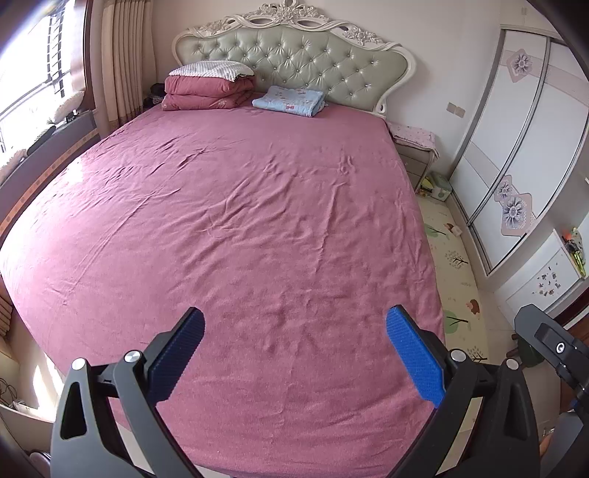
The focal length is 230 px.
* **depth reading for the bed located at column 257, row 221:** 64.5 cm
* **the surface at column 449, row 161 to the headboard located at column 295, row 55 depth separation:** 47.0 cm
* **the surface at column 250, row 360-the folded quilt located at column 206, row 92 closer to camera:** the surface at column 250, row 360
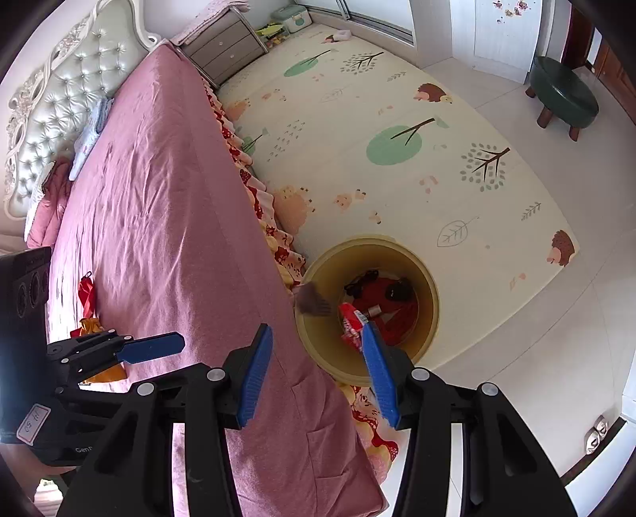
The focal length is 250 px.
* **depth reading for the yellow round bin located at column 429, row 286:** 41.7 cm
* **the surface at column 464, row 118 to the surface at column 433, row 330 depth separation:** 26.7 cm
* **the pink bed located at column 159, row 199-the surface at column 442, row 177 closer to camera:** the pink bed located at column 159, row 199
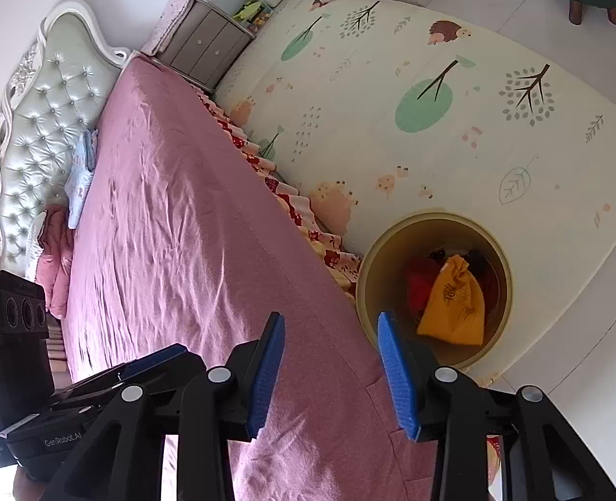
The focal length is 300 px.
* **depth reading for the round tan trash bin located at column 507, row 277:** 39.3 cm
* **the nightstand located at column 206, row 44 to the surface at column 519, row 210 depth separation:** 69.6 cm
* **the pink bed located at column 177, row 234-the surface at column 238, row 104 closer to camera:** the pink bed located at column 177, row 234
